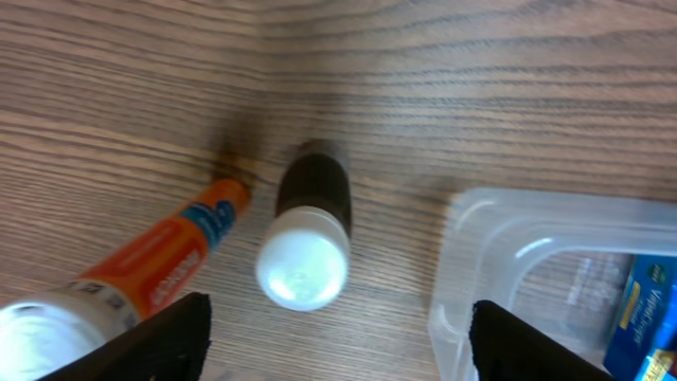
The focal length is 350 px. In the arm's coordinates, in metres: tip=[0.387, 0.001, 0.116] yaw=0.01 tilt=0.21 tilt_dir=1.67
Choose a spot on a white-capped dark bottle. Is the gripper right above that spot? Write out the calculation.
White-capped dark bottle: pixel (307, 249)
Going straight down, the gripper lands at: (338, 289)
Error right in the picture ≈ -0.010 m
Error up in the picture ≈ 0.013 m
Picture right, in the arm's axes = (cos(yaw), sin(yaw)) = (cos(0.01), sin(0.01)) = (1.000, 0.010)
Picture up, in the arm's axes = (-sin(yaw), cos(yaw)) = (-0.010, 1.000)
Move = error right × picture right + error up × picture up = -0.010 × (1.000, 0.010) + 0.013 × (-0.010, 1.000) = (-0.010, 0.013) m
New position = tip + move = (0.387, 0.001) + (-0.010, 0.013) = (0.377, 0.014) m
Distance to move = √((-0.010)² + 0.013²) = 0.016 m
Lined up (within 0.02 m)? 0.016 < 0.02, so yes
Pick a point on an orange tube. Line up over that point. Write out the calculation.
Orange tube: pixel (159, 259)
Going straight down, the gripper lands at: (338, 289)
Error right in the picture ≈ -0.064 m
Error up in the picture ≈ 0.002 m
Picture right, in the arm's axes = (cos(yaw), sin(yaw)) = (cos(0.01), sin(0.01)) = (1.000, 0.010)
Picture up, in the arm's axes = (-sin(yaw), cos(yaw)) = (-0.010, 1.000)
Move = error right × picture right + error up × picture up = -0.064 × (1.000, 0.010) + 0.002 × (-0.010, 1.000) = (-0.064, 0.001) m
New position = tip + move = (0.387, 0.001) + (-0.064, 0.001) = (0.323, 0.002) m
Distance to move = √((-0.064)² + 0.001²) = 0.064 m
Lined up to begin with (within 0.02 m)? 0.064 ≥ 0.02, so no
